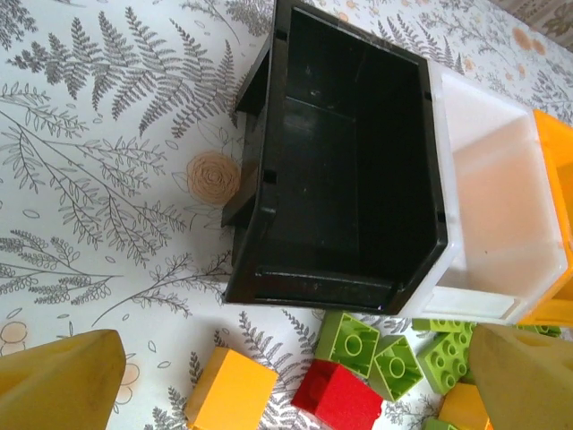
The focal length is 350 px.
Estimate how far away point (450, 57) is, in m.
0.413
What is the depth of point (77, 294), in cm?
18.7
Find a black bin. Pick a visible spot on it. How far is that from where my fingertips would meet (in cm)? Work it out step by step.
Where the fingertips would meet: at (296, 343), depth ≈ 9.4 cm
Black bin: at (260, 206), depth ≈ 16.2 cm
Ahead = object depth − fingertip depth = 16.2 − 9.4 = 6.8 cm
Right of the fingertips ≈ -1.5 cm
Down from the fingertips ≈ -3.9 cm
Distance = √(ahead² + right² + down²) = √(6.8² + (-1.5)² + (-3.9)²) = 8.0 cm
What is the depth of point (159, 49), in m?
0.251
